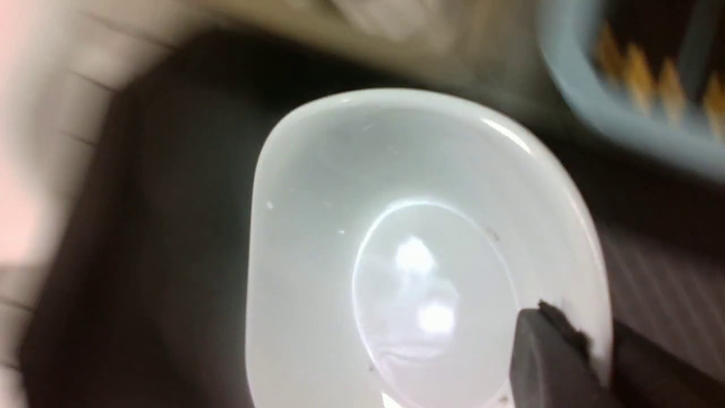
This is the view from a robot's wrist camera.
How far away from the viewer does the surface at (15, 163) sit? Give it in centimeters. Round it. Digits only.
28

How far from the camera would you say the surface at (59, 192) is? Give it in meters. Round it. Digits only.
0.28

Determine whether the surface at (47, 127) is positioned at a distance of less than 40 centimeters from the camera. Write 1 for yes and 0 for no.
1

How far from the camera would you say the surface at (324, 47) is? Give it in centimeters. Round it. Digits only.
25

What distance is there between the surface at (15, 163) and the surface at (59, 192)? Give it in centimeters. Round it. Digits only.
3

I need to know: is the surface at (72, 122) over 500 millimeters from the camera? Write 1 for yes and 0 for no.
0

